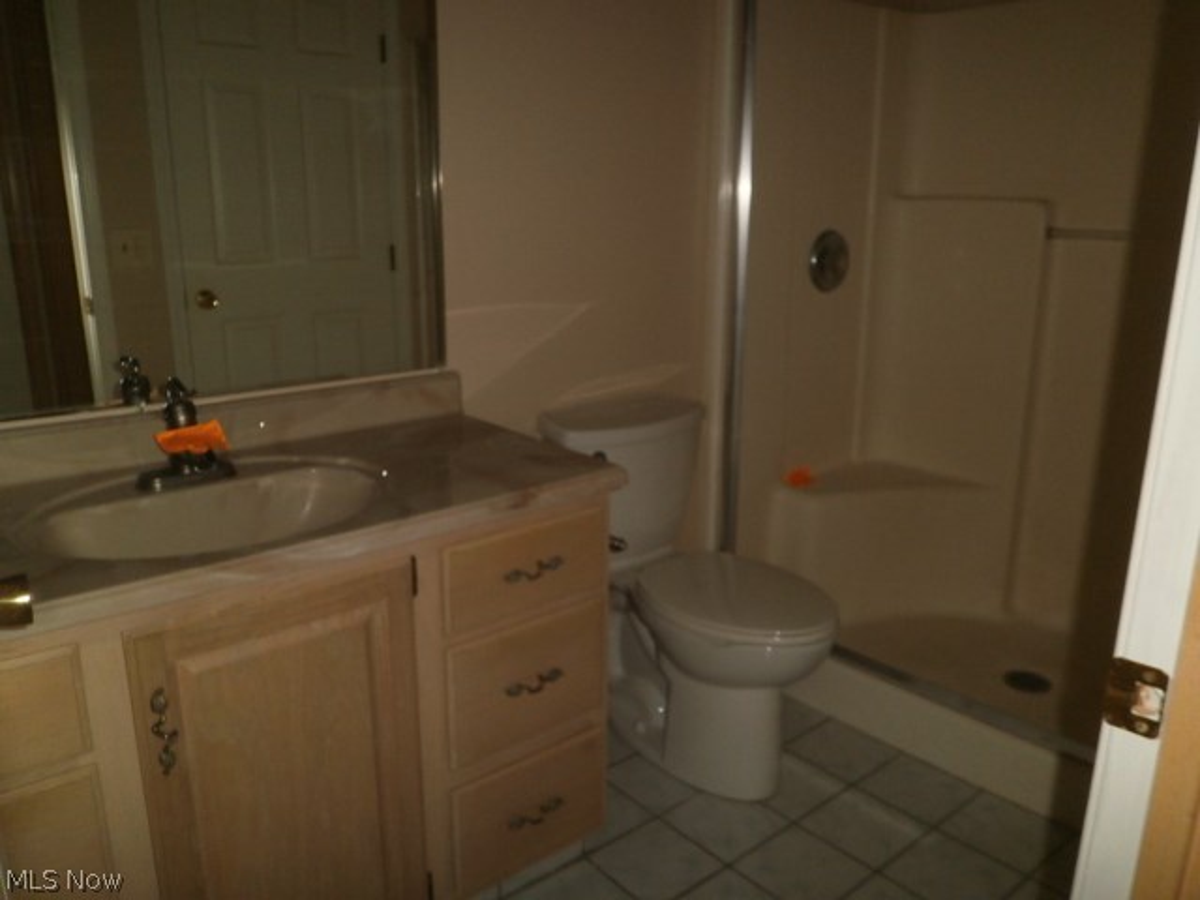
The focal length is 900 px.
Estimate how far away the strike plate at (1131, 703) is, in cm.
64.4
